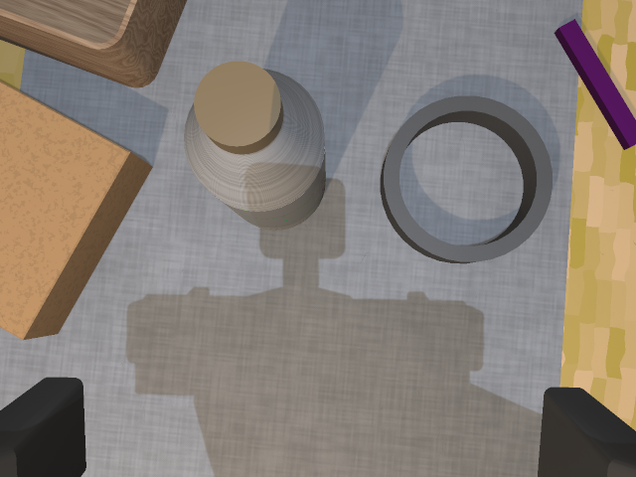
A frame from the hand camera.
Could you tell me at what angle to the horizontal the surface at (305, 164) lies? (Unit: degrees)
62

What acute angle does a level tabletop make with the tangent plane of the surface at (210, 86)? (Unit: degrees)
0

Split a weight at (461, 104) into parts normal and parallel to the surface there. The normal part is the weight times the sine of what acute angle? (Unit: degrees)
90

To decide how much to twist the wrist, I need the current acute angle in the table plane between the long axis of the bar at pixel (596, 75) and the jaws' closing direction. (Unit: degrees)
60

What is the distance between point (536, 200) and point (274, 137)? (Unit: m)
0.181

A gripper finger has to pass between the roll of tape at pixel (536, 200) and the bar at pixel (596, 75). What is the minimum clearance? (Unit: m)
0.049

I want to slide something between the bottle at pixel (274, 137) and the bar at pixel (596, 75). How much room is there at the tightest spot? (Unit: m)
0.160

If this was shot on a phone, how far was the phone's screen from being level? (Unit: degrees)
4

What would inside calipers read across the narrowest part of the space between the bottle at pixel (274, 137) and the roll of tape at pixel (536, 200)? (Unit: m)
0.032

